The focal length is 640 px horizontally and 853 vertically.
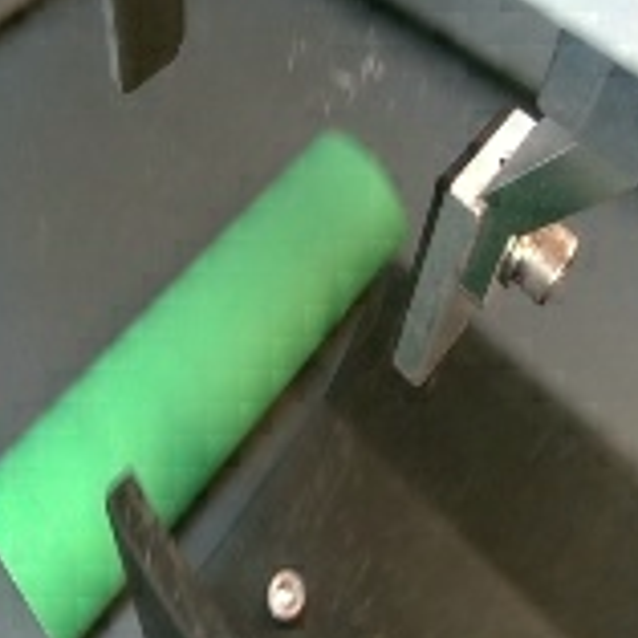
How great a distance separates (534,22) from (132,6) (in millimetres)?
203

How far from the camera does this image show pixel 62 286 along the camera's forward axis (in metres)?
0.220

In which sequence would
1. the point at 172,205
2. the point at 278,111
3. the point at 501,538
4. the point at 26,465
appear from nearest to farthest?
the point at 26,465 < the point at 501,538 < the point at 172,205 < the point at 278,111

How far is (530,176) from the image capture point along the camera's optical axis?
0.108 meters

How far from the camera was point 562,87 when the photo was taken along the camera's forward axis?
10.2 centimetres

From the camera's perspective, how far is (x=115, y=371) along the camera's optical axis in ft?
0.578

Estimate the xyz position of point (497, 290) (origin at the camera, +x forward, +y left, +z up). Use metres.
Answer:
(0.243, -0.064, 0.008)

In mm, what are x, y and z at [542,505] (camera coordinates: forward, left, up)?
(180, -59, -38)

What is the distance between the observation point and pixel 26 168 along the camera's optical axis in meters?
0.244

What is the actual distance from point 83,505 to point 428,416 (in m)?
0.099

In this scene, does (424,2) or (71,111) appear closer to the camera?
(71,111)

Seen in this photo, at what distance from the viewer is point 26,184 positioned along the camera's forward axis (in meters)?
0.240

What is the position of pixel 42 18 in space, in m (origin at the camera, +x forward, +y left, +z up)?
(0.288, 0.132, 0.109)

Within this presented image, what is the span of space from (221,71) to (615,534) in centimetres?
20.4

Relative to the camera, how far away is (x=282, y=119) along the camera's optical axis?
0.893ft

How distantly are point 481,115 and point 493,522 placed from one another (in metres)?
0.149

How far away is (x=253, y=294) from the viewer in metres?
0.195

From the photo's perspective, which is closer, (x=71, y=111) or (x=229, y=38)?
(x=71, y=111)

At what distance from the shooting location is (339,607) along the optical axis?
175 mm

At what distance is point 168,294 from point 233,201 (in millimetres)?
62

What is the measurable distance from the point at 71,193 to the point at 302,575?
5.68 inches

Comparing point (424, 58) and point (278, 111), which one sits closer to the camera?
point (278, 111)

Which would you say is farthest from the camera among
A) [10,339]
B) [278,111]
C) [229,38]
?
[229,38]
